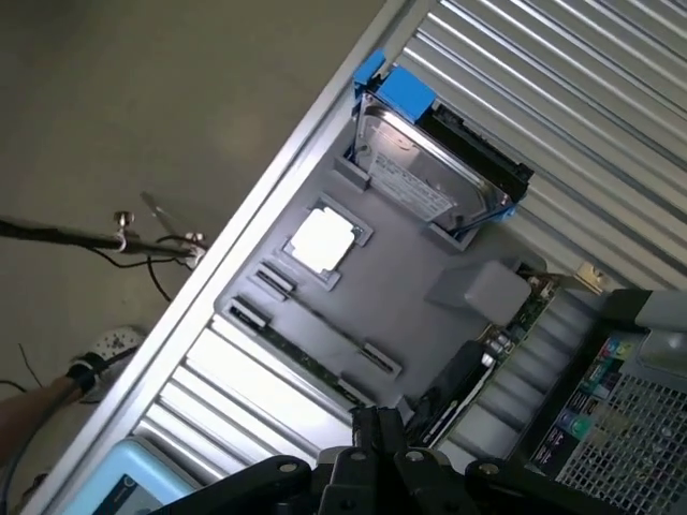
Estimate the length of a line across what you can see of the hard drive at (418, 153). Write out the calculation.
Actual size ≈ 10.1 cm
Opposite edges: (360, 111), (501, 214)
Size in pixels = √((501 − 360)² + (214 − 111)²) = 175 px
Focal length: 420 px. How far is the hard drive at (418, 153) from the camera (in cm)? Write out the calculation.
Depth = focal length × actual size ÷ size in pixels = 420 × 10.1 ÷ 175 = 24.2 cm
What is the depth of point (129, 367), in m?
0.367
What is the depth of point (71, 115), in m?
1.257
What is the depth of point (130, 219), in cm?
55.8
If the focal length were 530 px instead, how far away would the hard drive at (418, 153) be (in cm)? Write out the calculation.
Depth = focal length × actual size ÷ size in pixels = 530 × 10.1 ÷ 175 = 30.6 cm
